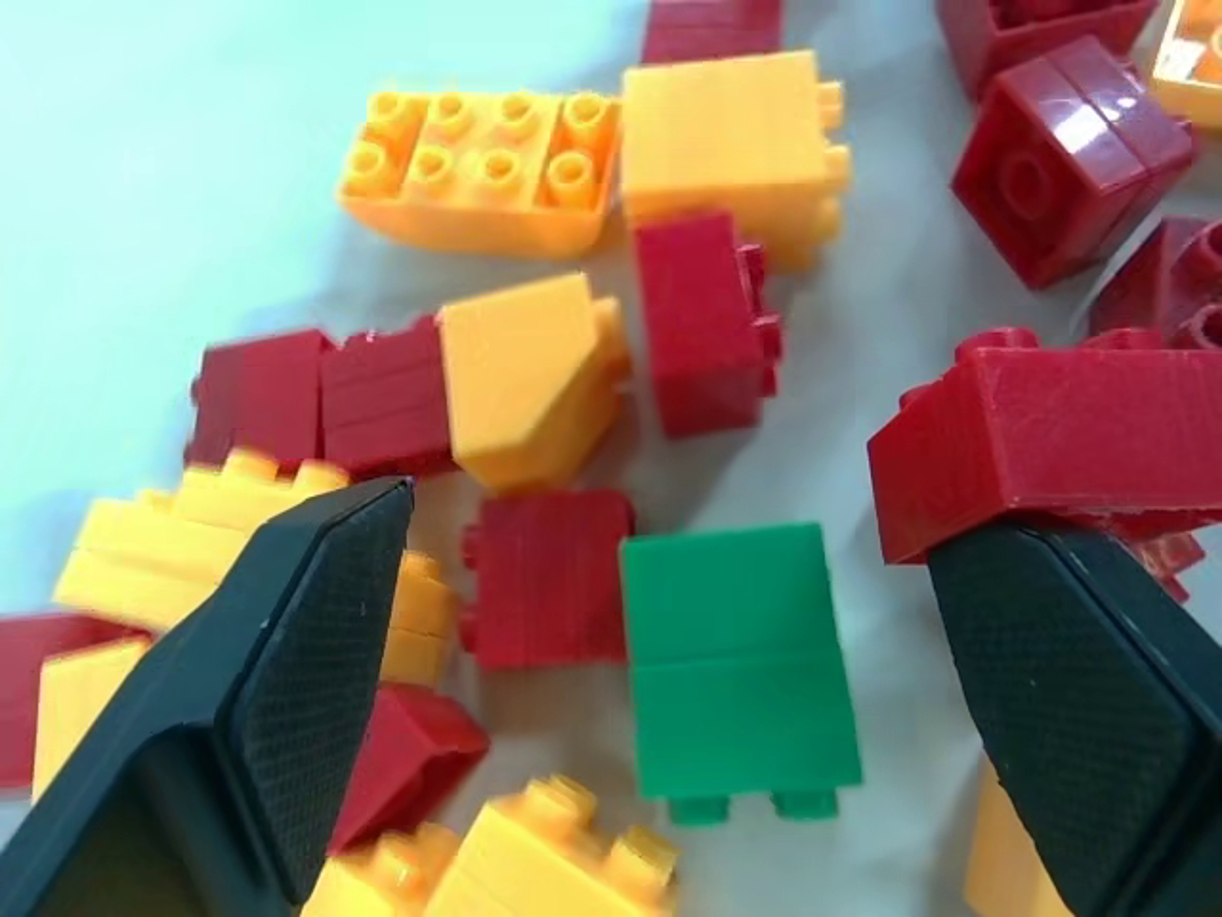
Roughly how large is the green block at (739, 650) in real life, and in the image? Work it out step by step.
Physical size ~ 3.5 cm
Edges: (729, 530), (751, 791)
Size in the image = sqrt((751 - 729)**2 + (791 - 530)**2) = 262 px
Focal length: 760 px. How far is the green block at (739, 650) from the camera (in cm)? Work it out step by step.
Depth = focal length * physical size / size in the image = 760 * 3.5 / 262 = 10.2 cm
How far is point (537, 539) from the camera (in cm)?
12.9
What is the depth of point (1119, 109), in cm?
12.6
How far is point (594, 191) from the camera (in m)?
0.149
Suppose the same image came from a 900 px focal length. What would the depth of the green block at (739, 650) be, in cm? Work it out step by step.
Depth = focal length * physical size / size in the image = 900 * 3.5 / 262 = 12.0 cm
